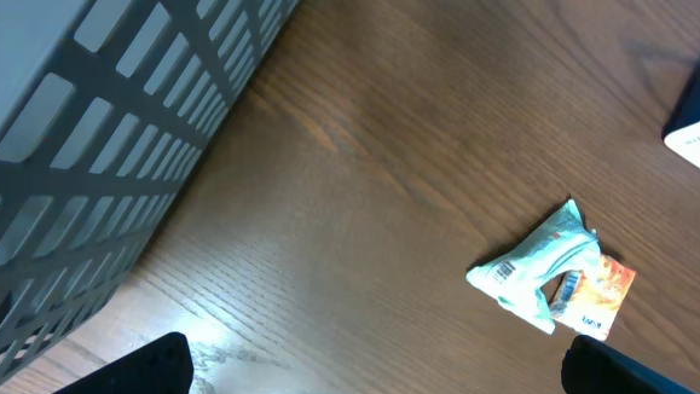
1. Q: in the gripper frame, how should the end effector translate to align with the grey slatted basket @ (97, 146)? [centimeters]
10.4 to the left, 3.2 up
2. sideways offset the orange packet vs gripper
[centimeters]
19.8 to the right
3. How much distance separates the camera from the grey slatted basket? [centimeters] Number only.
14.6
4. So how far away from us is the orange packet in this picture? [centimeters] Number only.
36.2
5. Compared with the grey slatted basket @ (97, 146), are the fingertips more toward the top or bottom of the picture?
bottom
